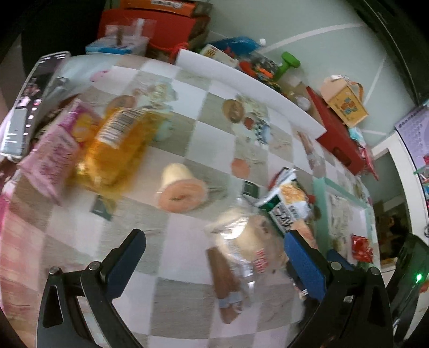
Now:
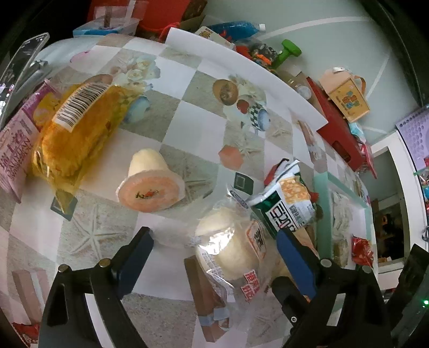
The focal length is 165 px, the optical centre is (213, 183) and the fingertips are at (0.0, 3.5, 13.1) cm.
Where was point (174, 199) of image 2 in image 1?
[199, 202]
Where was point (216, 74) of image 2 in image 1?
[224, 94]
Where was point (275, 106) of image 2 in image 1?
[277, 120]
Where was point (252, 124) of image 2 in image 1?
[257, 138]
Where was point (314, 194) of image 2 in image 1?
[312, 197]
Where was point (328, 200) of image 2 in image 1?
[326, 201]
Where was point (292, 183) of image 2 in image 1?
[289, 187]
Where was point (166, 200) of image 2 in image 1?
[192, 203]
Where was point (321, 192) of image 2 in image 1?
[319, 195]
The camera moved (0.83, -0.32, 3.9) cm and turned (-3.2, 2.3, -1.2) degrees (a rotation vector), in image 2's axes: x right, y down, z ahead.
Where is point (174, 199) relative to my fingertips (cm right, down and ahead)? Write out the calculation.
Same point in image 1: (199, 202)
Lens distortion: small
With the camera's turn undone = (199, 202) rotated by (3.2, -2.3, 1.2) degrees = (192, 192)
Shift in x = 192 - 174 = 18 px
Pixels from centre = 192 - 213 = -21 px
Depth = (focal length × move right - pixels from centre × move ahead) / shift = (165 × 0.83 - (-21) × 3.9) / 18 = (136.95 - (-81.9)) / 18 = 218.85 / 18 = 12.2 cm
Right of the camera = (x - centre x) × depth / focal length = (174 - 213) × 12.2 / 165 = -2.9 cm
Down from the camera = (y - centre y) × depth / focal length = (199 - 183) × 12.2 / 165 = 1.2 cm
Offset = (right, down, depth) - fingertips = (-2.9, 1.2, 12.2) - (0.0, 3.5, 13.1) = (-2.9, -2.3, -0.9) cm
Would the fingertips close on that exact spot? no
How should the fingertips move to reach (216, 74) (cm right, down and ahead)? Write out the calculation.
Same point in image 1: (224, 94)
Lens distortion: too large to triangulate
Estimated depth ≈ 20.9 cm
Right of the camera ≈ 0.5 cm
Down from the camera ≈ -16.6 cm
Offset = (right, down, depth) - fingertips = (0.5, -16.6, 20.9) - (0.0, 3.5, 13.1) = (0.5, -20.1, 7.8) cm
Would the fingertips close on that exact spot? no
